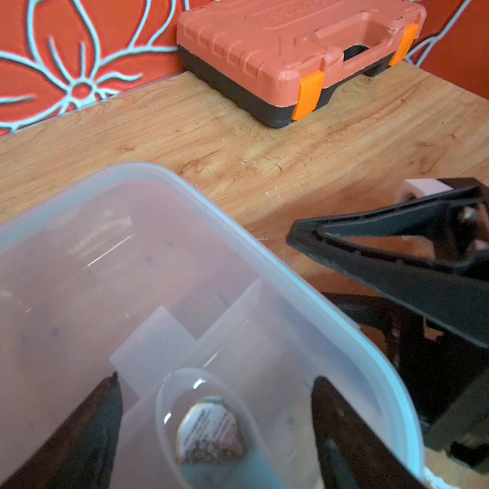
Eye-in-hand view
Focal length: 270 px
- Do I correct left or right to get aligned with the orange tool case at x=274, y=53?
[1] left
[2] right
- [2] right
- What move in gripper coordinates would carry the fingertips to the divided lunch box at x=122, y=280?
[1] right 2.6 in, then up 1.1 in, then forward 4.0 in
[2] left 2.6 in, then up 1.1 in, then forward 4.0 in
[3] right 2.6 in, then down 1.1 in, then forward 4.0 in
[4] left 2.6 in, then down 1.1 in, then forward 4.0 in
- [4] left 2.6 in, then down 1.1 in, then forward 4.0 in
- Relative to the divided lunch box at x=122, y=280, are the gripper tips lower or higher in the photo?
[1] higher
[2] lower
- [2] lower
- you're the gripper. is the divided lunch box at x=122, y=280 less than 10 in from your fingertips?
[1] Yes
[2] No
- [1] Yes
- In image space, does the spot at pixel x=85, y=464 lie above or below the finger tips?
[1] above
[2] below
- [2] below
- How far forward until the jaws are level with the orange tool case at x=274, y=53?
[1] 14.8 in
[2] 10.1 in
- [2] 10.1 in
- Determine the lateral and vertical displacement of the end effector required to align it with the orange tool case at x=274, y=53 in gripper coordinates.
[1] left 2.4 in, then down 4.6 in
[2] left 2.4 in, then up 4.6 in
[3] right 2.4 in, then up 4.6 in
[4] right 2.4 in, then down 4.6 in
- [3] right 2.4 in, then up 4.6 in
